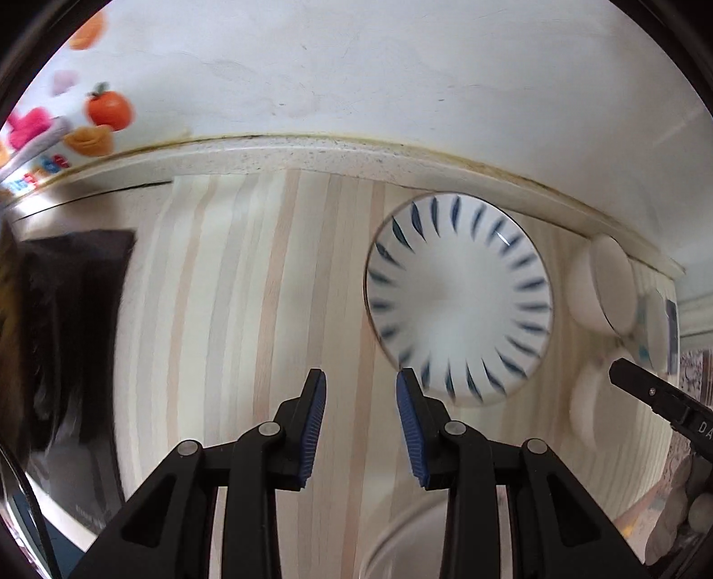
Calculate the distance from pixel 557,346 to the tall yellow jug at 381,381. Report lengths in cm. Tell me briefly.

This image doesn't seem to have a tall yellow jug in it.

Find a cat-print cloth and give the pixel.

I can't tell, because I don't see any cat-print cloth.

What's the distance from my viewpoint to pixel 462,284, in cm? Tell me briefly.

That's 24.4 cm.

